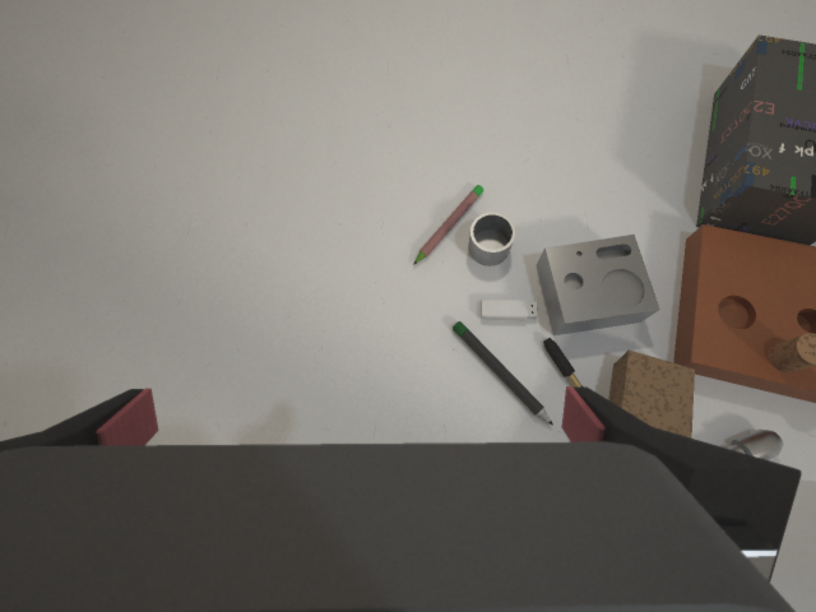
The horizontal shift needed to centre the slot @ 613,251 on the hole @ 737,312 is 10.5 cm.
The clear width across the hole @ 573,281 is 1.5 cm.
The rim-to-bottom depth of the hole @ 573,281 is 0.7 cm.
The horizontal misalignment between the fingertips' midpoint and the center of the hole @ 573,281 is 18.3 cm.
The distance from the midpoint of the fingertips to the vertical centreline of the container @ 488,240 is 19.0 cm.
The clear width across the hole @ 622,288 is 3.4 cm.
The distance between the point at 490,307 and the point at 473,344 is 3.6 cm.
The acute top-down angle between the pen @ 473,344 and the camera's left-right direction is 49 deg.
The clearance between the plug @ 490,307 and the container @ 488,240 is 3.5 cm.
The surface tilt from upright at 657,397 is 79 deg.
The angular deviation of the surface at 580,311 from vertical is 90 deg.
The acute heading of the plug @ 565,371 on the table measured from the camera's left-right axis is 61 deg.
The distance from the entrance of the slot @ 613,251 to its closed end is 1.0 cm.
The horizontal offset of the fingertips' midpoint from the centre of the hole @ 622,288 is 20.8 cm.
